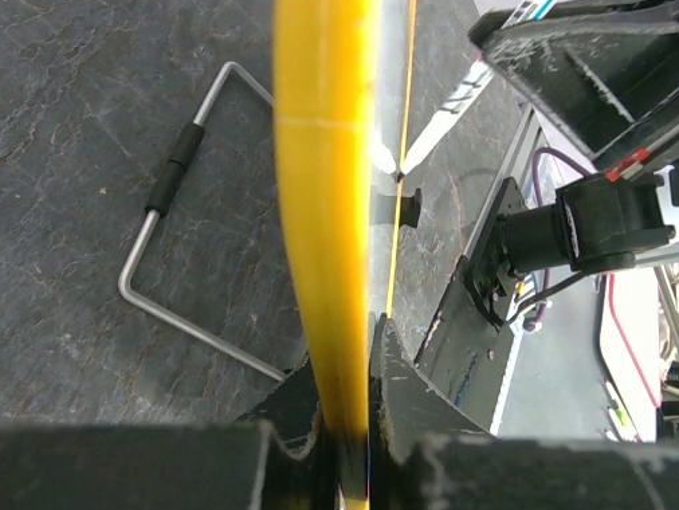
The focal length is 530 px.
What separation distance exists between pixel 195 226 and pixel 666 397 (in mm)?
3818

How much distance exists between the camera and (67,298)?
21.1 cm

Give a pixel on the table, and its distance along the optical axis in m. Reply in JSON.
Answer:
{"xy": [44, 75], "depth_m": 0.223}

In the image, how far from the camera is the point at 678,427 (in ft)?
11.05

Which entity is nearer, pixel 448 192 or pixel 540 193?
pixel 448 192

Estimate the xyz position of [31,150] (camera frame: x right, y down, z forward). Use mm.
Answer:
(-122, -41, 212)

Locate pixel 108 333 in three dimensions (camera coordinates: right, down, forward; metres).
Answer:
(-0.096, 0.033, 0.220)

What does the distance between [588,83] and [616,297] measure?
75.9 centimetres

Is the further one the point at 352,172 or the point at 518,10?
the point at 518,10

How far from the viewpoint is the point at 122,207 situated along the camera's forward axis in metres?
0.24

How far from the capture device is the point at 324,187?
61 millimetres

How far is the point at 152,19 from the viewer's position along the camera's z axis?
0.889 ft

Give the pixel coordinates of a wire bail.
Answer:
(175, 169)

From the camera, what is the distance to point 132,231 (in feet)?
0.78

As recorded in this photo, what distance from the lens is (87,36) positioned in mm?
241

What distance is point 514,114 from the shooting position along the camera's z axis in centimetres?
69.7

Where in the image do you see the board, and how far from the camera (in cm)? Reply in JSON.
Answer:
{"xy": [322, 210], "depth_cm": 6.2}

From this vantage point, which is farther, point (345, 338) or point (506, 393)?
point (506, 393)

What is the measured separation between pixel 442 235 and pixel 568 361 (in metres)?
0.31

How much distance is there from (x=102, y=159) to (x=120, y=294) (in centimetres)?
6.0
